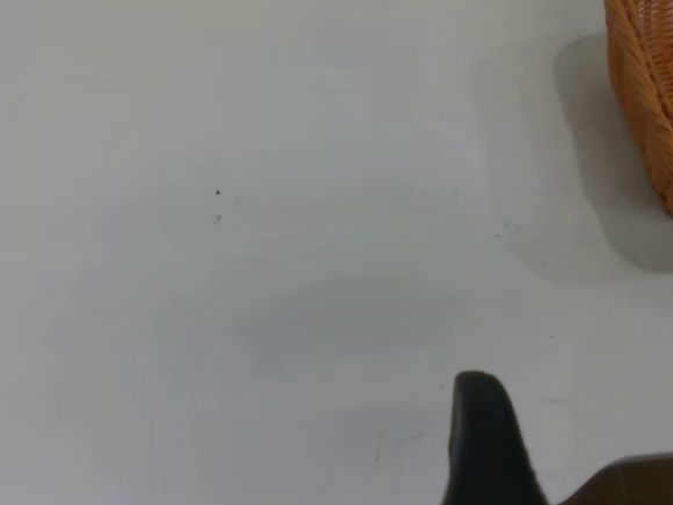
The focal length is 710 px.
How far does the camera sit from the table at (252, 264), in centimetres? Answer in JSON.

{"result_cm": 45.7}

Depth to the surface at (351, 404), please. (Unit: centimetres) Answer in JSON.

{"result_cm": 40.9}

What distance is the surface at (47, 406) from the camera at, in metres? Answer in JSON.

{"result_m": 0.415}

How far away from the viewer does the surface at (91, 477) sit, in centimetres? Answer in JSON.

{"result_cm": 39.3}

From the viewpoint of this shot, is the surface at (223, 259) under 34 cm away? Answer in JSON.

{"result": false}

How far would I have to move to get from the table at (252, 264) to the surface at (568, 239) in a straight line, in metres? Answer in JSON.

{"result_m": 0.203}

